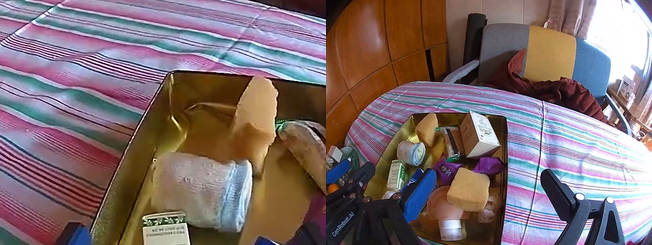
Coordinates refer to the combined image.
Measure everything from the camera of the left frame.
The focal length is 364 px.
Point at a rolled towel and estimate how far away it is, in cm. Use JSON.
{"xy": [204, 193], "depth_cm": 24.9}
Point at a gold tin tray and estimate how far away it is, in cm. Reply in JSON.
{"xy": [119, 184], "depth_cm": 25.4}
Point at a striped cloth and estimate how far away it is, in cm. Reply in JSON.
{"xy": [12, 83], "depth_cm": 41.4}
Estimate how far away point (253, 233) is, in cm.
27.0
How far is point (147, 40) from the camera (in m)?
0.486
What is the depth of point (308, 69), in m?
0.427
